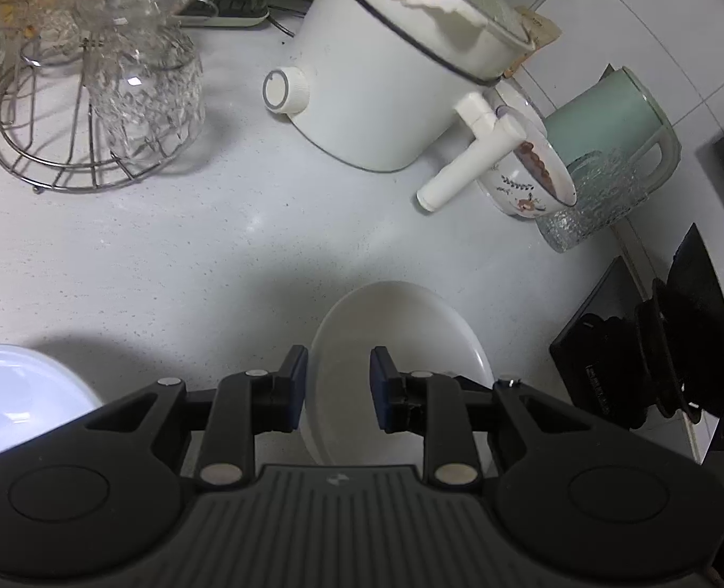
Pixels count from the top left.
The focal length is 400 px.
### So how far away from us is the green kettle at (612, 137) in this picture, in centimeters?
about 48.3 cm

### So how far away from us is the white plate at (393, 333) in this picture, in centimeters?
about 21.2 cm

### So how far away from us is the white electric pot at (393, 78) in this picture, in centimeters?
about 25.5 cm

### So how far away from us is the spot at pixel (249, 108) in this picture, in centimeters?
about 30.6 cm

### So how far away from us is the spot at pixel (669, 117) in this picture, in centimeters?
about 58.5 cm

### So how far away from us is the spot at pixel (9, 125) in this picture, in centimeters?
about 17.5 cm

